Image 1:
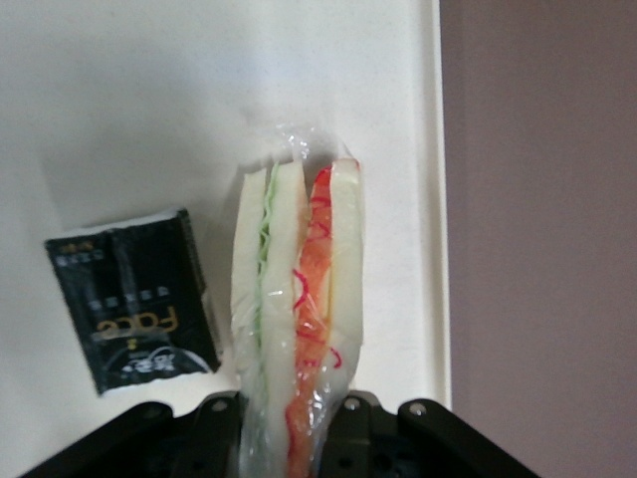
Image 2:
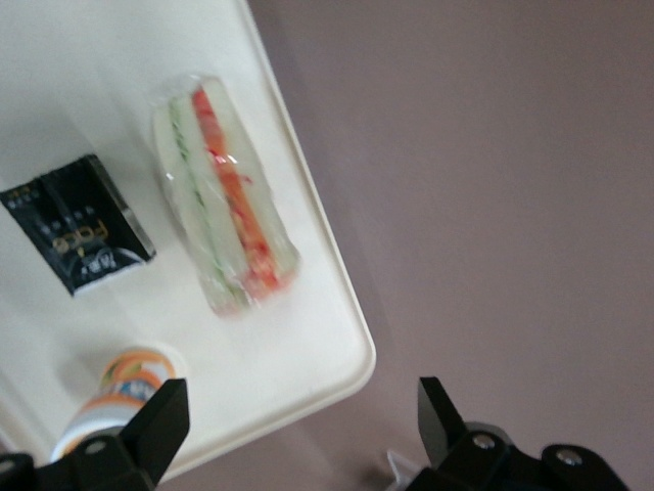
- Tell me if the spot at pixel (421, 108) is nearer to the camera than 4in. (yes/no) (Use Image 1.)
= no
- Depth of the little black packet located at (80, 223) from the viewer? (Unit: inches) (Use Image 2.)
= 9.2
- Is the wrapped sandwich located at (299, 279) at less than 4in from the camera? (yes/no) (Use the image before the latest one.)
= no
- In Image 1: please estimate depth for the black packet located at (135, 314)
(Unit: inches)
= 6.3
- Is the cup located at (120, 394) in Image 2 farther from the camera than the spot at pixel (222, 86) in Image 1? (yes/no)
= yes
